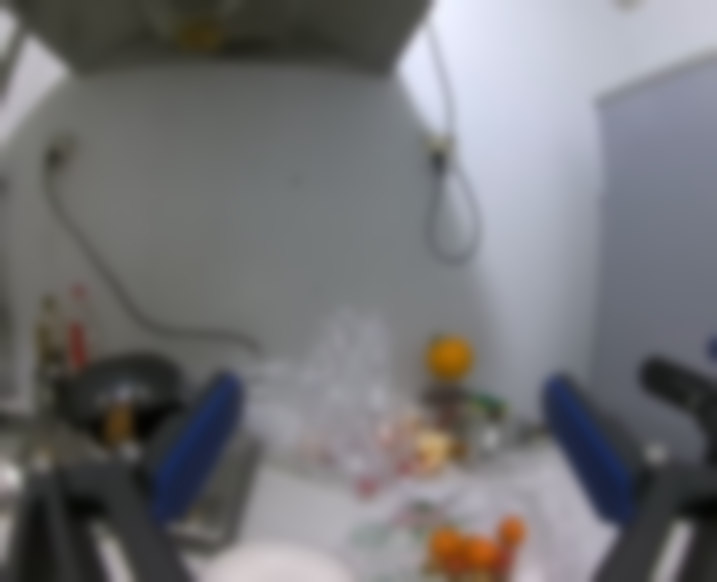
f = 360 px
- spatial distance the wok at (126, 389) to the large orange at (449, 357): 614 millimetres.
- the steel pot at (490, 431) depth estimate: 584 millimetres.
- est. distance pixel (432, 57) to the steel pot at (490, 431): 901 millimetres.
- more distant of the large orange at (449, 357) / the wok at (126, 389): The large orange.
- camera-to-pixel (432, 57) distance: 800 millimetres.
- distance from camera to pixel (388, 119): 797 millimetres.
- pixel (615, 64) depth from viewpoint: 909 millimetres.
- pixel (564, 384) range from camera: 97 millimetres.
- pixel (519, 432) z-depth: 599 millimetres.
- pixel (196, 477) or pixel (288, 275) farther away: Pixel (288, 275).
